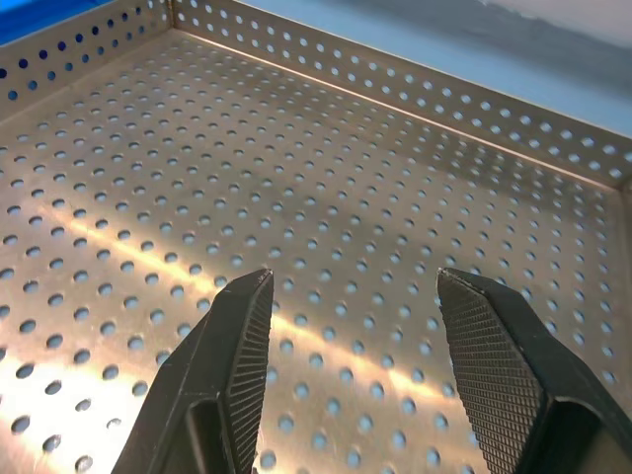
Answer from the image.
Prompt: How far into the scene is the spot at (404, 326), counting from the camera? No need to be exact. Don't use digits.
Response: Twenty-one centimetres.

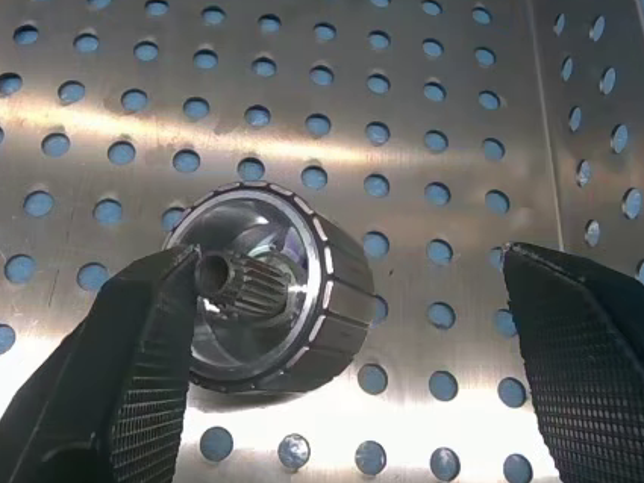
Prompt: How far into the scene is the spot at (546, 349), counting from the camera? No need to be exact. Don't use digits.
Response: Nine centimetres.

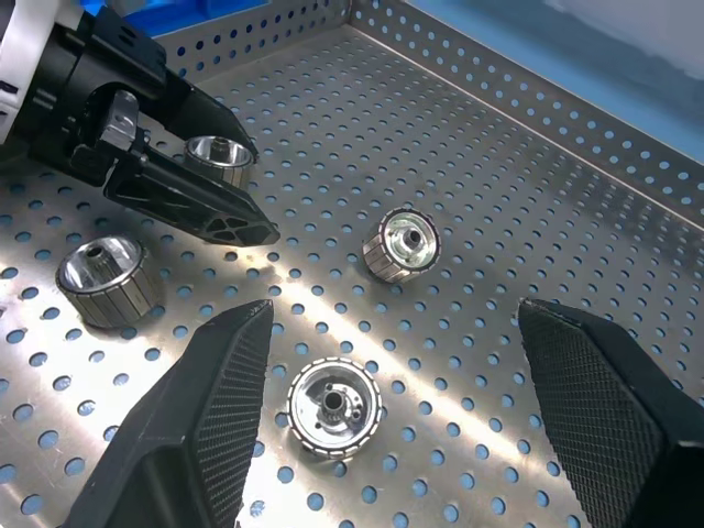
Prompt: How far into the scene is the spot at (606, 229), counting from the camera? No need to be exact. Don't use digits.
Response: Thirty-three centimetres.

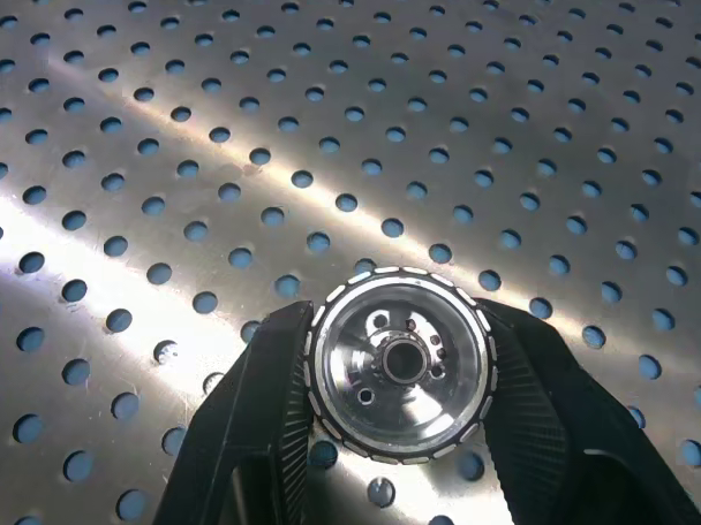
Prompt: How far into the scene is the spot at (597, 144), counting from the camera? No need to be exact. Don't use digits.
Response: Sixteen centimetres.

